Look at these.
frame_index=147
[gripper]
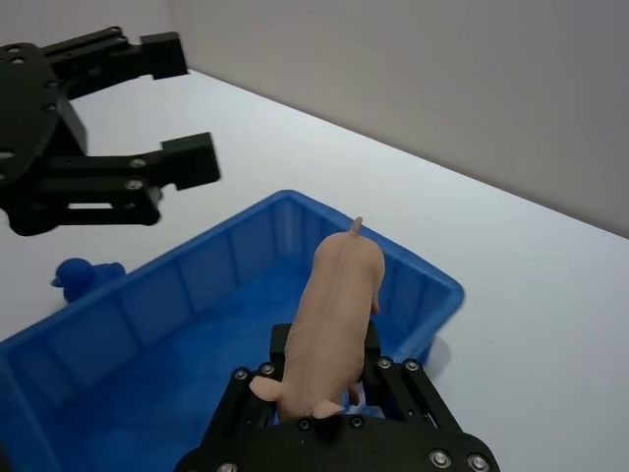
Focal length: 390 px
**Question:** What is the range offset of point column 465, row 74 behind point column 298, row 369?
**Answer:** 303mm

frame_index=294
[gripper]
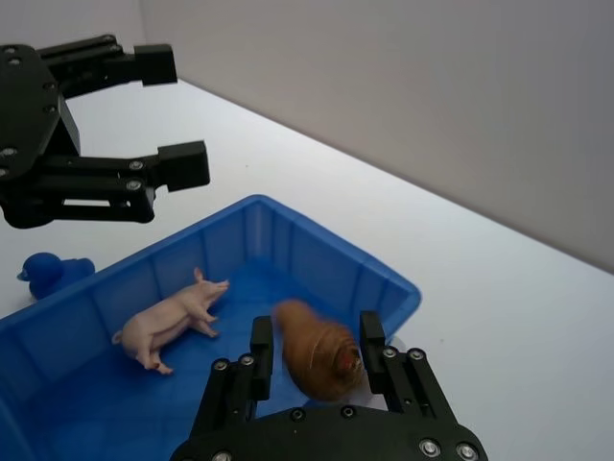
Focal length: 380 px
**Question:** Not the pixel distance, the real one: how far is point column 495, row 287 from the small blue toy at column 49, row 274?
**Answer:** 414mm

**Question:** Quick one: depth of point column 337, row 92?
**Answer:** 554mm

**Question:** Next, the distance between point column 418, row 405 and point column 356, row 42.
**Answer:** 486mm

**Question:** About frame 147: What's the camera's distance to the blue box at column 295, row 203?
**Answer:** 335mm

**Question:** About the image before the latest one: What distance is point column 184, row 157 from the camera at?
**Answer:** 138mm

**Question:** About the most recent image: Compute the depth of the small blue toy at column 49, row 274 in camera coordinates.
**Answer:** 307mm

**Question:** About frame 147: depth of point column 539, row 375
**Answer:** 286mm

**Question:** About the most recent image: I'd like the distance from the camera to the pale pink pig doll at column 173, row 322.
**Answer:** 285mm

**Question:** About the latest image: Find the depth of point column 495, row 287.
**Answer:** 386mm

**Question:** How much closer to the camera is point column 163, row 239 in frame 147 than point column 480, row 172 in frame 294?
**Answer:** 69mm

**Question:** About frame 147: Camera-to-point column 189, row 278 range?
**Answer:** 297mm

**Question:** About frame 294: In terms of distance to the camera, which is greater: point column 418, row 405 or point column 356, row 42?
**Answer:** Point column 356, row 42

